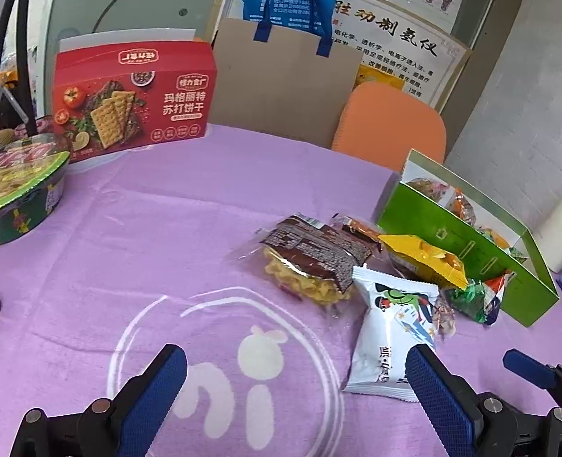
State how much farther from the camera the surface at (471, 234) is than the surface at (486, 414). Report lengths in inches. Answer in a sentence.
The front-to-back separation from the surface at (486, 414) back to the surface at (471, 234) is 8.3 inches.

Tell me the distance from the viewpoint to the surface at (73, 152). Report lengths in inches. Answer in a sentence.
The surface at (73, 152) sits 10.9 inches from the camera.

Give me the depth of the surface at (322, 130). Report lengths in inches. Answer in a sentence.
The distance between the lens and the surface at (322, 130) is 32.2 inches.

Distance, the surface at (164, 92) to the surface at (402, 245), in inches? Answer in a sentence.
The Euclidean distance from the surface at (164, 92) to the surface at (402, 245) measures 13.4 inches.

How far does the surface at (395, 393) lie from the point of view of this shot, in inches? Answer in a sentence.
In this image, the depth of the surface at (395, 393) is roughly 6.1 inches.

So how far away from us is the surface at (402, 245) in this picture, in inches? Answer in a sentence.
The surface at (402, 245) sits 9.1 inches from the camera.

